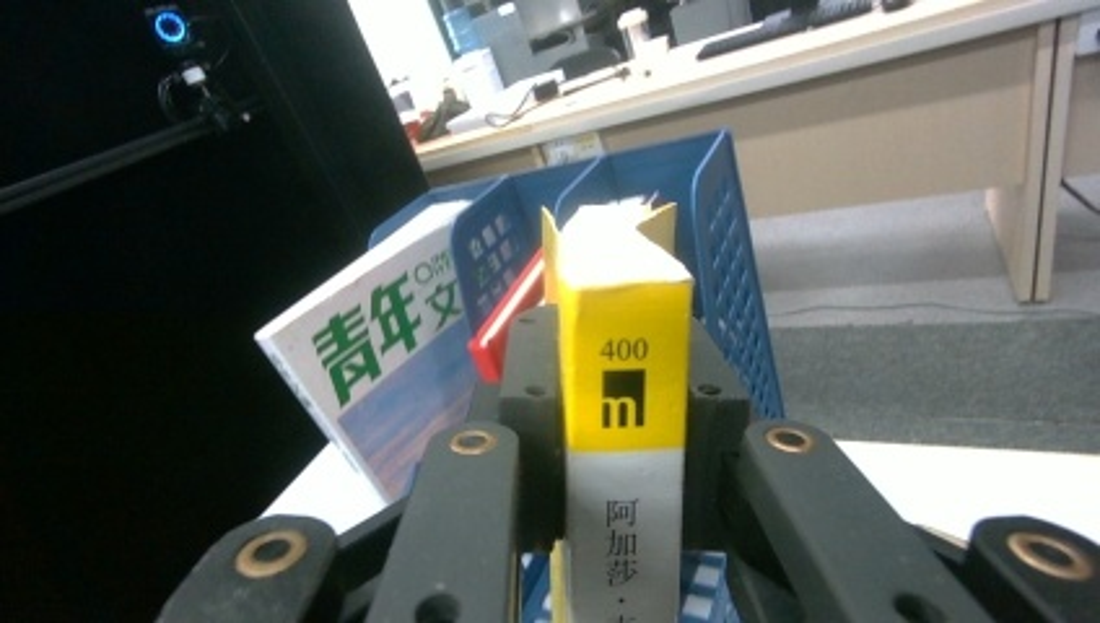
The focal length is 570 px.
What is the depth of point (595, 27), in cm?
493.1
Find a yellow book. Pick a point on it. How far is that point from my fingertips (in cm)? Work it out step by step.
Where the fingertips would meet: pixel (594, 346), depth ≈ 11.2 cm
Yellow book: pixel (636, 551), depth ≈ 7.9 cm
Forward = object depth - fingertip depth = 7.9 - 11.2 = -3.3 cm
Right of the fingertips ≈ 0.3 cm
Down from the fingertips ≈ 2.7 cm
Distance = √(forward² + right² + down²) = √((-3.3)² + 0.3² + 2.7²) = 4.3 cm
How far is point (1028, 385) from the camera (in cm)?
122.1
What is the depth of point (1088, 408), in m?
1.131
